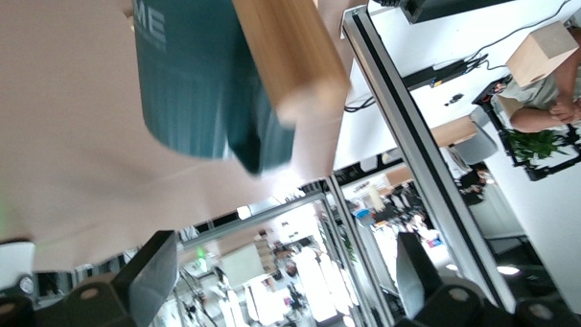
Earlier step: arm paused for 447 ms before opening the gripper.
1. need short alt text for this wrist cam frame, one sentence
Tilted wrist-camera view of a teal cup and wooden blocks, with metal framing and a busy workspace behind.
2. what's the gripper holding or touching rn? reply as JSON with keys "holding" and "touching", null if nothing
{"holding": null, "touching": null}
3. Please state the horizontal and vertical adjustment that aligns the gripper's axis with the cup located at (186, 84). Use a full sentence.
The end effector points straight at the cup located at (186, 84) after shifting 4.3 centimetres left and 7.4 centimetres up.
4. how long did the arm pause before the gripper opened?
447 ms
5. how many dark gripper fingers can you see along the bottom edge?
Two fingers
